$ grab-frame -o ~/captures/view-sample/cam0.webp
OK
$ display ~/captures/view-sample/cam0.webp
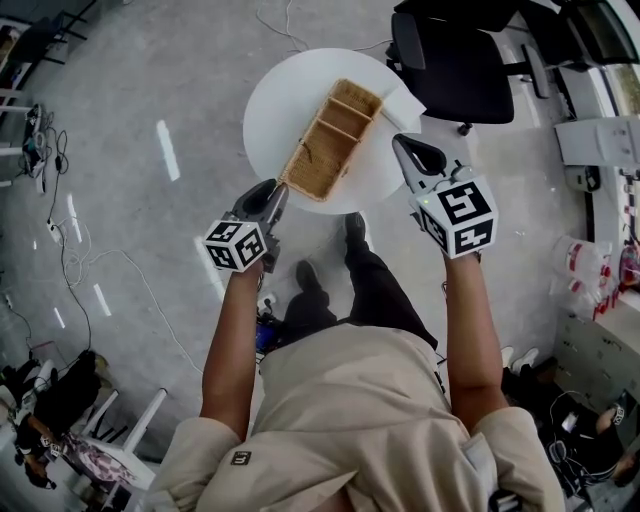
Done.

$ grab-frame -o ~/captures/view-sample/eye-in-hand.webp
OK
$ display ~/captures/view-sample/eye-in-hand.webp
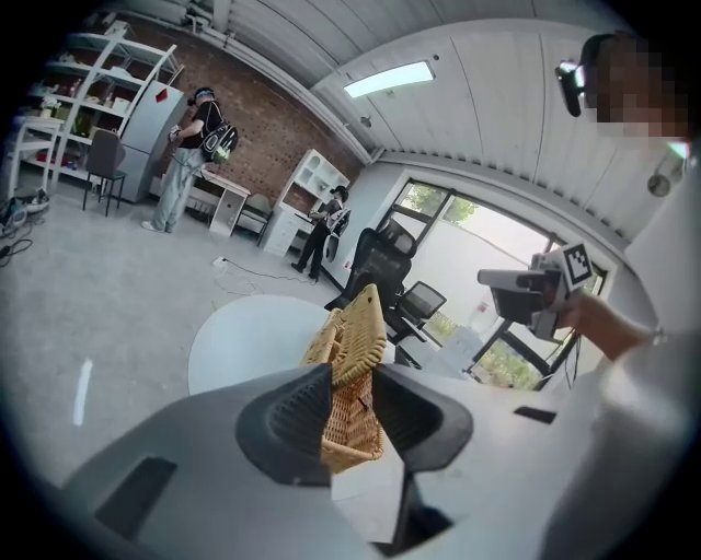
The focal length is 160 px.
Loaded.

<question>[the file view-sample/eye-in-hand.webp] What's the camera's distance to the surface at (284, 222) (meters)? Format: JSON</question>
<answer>{"value_m": 2.51}</answer>
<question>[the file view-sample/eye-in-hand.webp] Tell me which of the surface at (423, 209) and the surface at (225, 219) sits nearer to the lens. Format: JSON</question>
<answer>{"value": "surface at (225, 219)"}</answer>
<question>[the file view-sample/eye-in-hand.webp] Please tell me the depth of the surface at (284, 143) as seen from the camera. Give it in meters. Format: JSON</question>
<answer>{"value_m": 2.26}</answer>
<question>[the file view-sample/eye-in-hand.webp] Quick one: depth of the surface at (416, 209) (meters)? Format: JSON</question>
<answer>{"value_m": 2.82}</answer>
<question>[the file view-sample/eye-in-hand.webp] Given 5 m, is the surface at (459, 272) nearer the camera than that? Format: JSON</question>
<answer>{"value": true}</answer>
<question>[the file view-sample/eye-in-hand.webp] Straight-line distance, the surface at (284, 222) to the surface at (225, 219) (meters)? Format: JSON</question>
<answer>{"value_m": 0.98}</answer>
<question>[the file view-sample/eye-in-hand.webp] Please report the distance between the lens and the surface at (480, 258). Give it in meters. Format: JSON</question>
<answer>{"value_m": 2.09}</answer>
